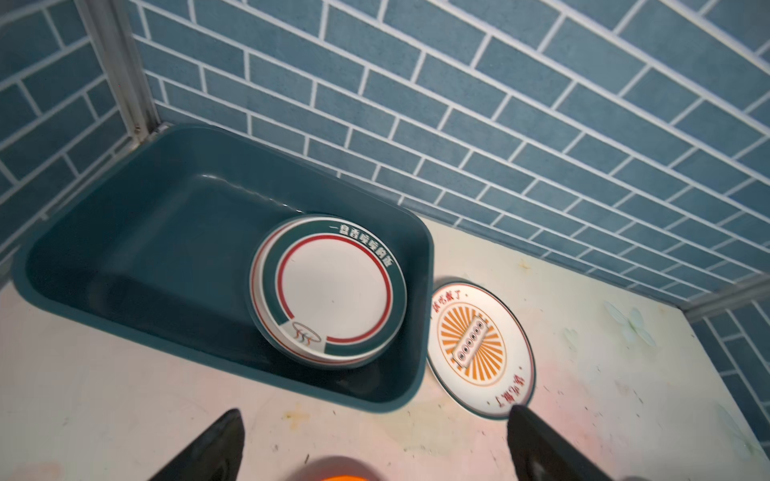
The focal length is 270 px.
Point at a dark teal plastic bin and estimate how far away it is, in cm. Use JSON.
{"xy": [145, 249], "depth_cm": 30.7}
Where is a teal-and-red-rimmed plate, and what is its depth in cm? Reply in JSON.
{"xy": [333, 292], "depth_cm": 33.1}
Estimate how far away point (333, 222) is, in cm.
37.3
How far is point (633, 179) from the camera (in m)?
0.430
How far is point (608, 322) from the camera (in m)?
0.523
